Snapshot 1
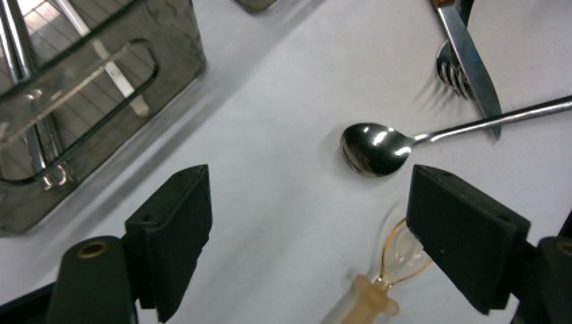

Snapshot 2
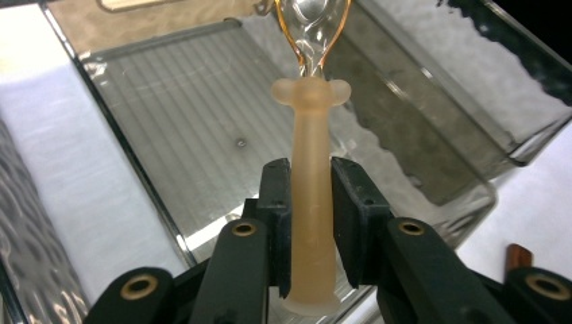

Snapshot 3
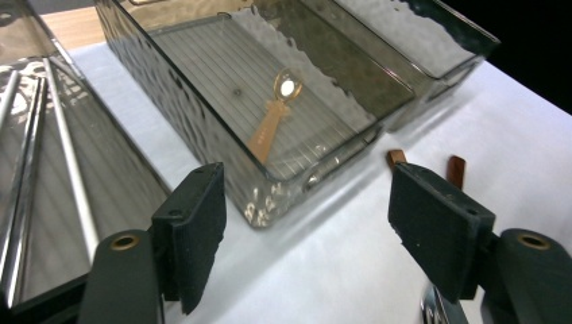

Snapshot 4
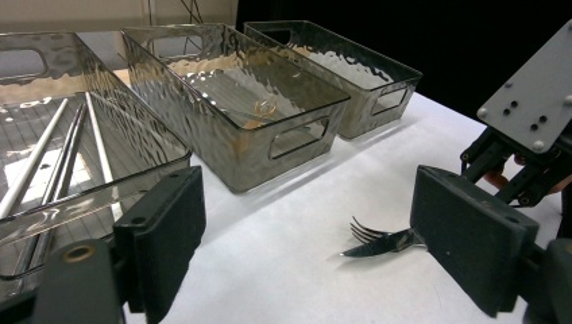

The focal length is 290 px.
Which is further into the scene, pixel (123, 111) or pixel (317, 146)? Pixel (317, 146)
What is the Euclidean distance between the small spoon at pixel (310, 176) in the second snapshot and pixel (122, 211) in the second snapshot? 0.146 m
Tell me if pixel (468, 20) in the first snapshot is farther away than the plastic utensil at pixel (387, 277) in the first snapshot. Yes
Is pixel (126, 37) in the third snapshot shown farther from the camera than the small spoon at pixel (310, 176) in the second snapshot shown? Yes
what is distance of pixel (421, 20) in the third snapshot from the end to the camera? 0.335 m
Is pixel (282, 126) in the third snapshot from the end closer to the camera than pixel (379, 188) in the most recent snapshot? Yes
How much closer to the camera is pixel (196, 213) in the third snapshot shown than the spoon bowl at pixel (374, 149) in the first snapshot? 0.102 m
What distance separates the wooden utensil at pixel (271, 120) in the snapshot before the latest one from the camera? 0.284 m
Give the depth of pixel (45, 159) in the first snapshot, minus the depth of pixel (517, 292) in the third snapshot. 0.111 m
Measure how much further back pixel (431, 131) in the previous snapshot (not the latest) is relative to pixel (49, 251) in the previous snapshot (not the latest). 0.149 m
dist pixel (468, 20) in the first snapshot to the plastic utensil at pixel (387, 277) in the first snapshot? 0.202 m
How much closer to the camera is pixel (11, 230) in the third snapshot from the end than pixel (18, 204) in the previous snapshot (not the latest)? 0.032 m
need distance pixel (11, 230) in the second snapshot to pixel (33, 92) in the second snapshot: 0.099 m
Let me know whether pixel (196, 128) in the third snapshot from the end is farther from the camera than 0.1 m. Yes
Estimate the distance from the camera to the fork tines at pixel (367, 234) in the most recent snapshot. 0.275 m
